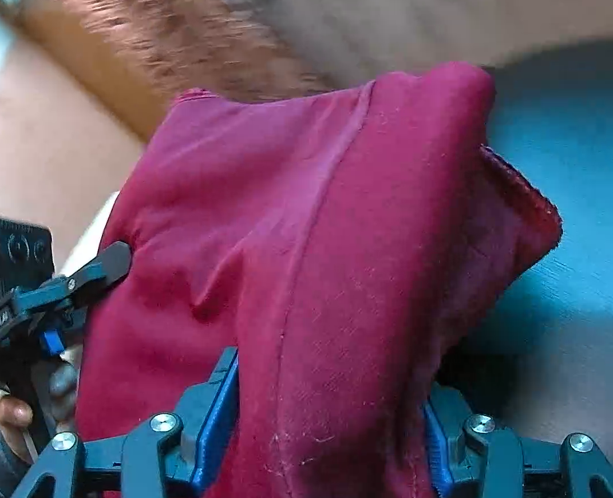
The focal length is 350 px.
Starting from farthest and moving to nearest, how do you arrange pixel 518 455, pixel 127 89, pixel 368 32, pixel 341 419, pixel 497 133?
1. pixel 127 89
2. pixel 368 32
3. pixel 497 133
4. pixel 341 419
5. pixel 518 455

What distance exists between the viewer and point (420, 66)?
0.673m

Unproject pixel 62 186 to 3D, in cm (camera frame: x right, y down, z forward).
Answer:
(-119.3, -31.3, 141.2)

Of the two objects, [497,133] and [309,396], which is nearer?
[309,396]

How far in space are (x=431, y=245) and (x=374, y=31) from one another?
0.740m

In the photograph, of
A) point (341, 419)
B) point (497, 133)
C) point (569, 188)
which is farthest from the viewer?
point (497, 133)

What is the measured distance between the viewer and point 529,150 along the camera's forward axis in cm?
25.9

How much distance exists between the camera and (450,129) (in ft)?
0.303

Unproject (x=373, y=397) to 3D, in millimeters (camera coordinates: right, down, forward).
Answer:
(16, 36, 79)

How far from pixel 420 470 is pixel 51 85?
2056 millimetres

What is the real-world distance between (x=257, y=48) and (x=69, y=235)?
1.357 m

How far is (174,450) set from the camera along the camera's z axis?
7.2cm

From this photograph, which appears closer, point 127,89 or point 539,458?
point 539,458

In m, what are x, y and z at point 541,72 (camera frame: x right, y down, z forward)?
(0.271, -0.208, 0.307)

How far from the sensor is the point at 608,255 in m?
0.158

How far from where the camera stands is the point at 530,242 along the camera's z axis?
0.113 meters

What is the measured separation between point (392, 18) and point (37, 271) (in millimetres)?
733

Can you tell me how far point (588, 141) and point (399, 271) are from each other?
0.865ft

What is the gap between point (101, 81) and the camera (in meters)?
1.336

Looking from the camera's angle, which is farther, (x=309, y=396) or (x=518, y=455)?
(x=309, y=396)

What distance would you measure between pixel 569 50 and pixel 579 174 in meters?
0.234

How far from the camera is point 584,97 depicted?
0.241 m

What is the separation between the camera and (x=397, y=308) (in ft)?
0.278
